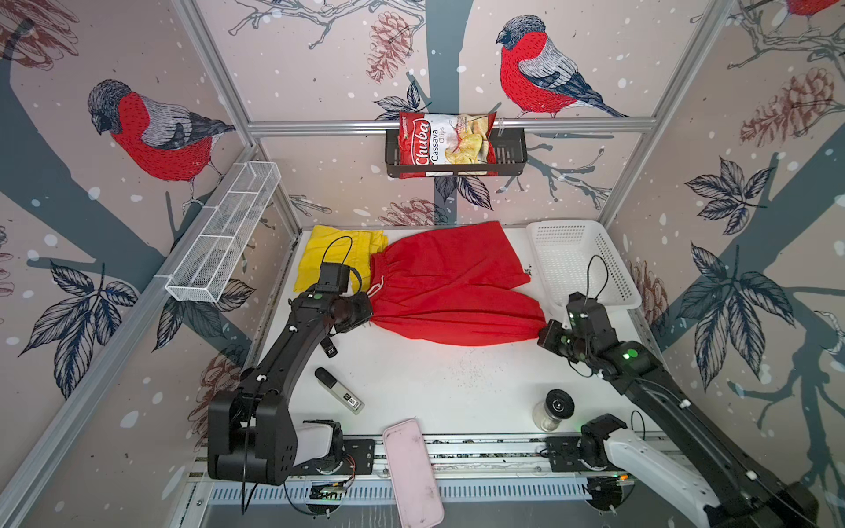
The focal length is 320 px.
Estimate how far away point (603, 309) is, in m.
0.59
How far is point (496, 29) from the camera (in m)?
0.82
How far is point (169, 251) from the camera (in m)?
0.69
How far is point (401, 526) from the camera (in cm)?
64.4
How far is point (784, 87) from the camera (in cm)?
61.2
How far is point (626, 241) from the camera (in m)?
1.14
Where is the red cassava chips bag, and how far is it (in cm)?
(425, 139), 90.9 cm
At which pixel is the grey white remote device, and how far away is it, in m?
(350, 401), 0.798 m
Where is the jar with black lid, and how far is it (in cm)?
(557, 405), 71.3 cm
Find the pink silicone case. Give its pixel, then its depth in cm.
(415, 481), 69.3 cm
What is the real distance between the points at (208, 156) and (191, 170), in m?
0.08
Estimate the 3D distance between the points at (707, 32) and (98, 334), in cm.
142.7
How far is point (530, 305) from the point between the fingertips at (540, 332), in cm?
13.7
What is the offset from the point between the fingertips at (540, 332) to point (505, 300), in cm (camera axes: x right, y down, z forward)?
-6.0, -6.3, 11.5
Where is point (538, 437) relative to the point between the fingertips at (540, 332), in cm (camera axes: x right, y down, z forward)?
-1.4, 24.9, -2.8
